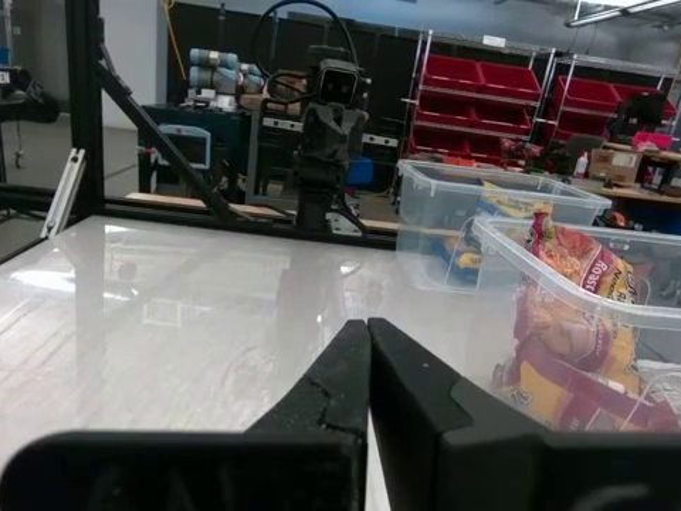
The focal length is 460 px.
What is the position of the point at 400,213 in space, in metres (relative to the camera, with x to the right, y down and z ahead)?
(0.092, -0.065, 0.722)

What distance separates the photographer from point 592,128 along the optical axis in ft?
12.84

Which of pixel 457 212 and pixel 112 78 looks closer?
pixel 457 212

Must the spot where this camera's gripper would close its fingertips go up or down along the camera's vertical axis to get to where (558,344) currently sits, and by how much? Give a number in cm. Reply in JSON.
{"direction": "down", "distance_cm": 3.8}

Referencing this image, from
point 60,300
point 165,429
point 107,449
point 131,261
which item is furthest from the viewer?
point 131,261

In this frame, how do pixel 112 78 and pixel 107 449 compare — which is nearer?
pixel 107 449

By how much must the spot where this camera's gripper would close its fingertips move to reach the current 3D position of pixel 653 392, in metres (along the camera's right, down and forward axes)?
(0.185, 0.064, 0.177)

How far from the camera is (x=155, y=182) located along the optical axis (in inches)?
107.22

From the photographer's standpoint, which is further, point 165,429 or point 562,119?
point 562,119

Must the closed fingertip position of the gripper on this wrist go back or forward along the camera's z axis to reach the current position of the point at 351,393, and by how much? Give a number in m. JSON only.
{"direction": "back", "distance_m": 0.041}

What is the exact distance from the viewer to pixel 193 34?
356.0 cm

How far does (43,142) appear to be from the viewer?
323.8cm

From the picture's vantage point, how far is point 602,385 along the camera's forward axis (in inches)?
11.58

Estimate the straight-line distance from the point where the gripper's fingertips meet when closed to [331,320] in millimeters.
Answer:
399

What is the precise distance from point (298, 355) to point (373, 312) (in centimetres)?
13.7

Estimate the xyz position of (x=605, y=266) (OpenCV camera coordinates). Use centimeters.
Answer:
(21.1, 0.9, 37.6)

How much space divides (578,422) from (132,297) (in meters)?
0.42

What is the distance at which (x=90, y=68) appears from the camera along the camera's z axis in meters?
0.64

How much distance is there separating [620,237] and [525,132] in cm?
365.0

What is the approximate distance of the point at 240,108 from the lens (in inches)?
114.20

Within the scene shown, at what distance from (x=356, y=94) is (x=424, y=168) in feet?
0.61

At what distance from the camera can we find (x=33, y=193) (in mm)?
725

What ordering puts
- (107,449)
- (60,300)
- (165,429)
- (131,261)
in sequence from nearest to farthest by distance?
(107,449) → (165,429) → (60,300) → (131,261)

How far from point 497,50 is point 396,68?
2.977 feet

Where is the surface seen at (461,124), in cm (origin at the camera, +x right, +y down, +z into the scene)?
(96.5, -105.2, 373.4)

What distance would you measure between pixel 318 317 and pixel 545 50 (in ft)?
14.01

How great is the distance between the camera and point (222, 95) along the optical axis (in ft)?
9.36
